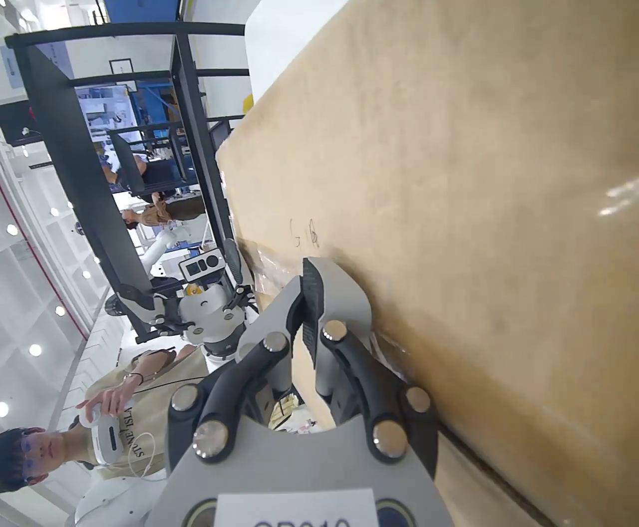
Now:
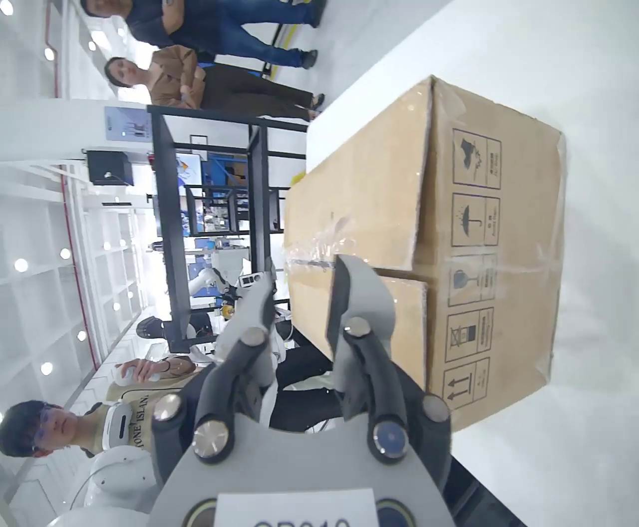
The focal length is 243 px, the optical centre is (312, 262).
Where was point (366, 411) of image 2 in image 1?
on the gripper
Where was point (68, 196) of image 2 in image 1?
out of view
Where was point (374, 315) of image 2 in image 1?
moved
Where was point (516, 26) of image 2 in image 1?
out of view
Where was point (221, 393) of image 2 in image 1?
on the gripper
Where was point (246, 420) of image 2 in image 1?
on the gripper
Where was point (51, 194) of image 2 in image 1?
out of view
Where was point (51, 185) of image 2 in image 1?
out of view
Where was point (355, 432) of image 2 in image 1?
on the gripper
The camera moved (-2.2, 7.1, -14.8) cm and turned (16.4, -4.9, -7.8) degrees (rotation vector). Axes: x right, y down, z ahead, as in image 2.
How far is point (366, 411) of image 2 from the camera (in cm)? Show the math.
In image 1: it moves with the camera, so can't triangulate
Depth by eye ~ 6.8 cm
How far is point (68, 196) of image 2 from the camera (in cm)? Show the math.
In image 1: out of view, so can't triangulate
Depth by eye ~ 398.7 cm
